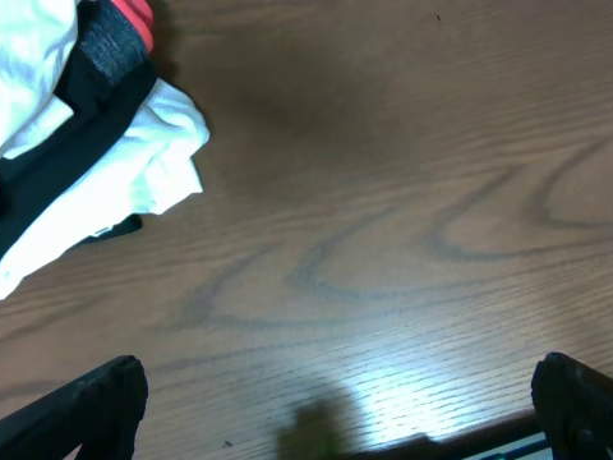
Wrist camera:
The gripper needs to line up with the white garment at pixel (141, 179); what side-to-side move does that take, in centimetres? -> 14.9 centimetres left, roughly.
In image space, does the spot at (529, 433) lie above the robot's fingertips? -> Nope.
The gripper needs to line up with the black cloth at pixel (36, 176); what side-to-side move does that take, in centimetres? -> 19.3 centimetres left, roughly.
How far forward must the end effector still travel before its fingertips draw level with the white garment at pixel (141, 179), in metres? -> It's 0.223 metres.
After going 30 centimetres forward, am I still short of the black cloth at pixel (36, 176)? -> nope
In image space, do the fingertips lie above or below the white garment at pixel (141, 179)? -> The fingertips appear below the white garment at pixel (141, 179) in the image.
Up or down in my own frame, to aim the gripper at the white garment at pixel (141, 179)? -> You'd move down.
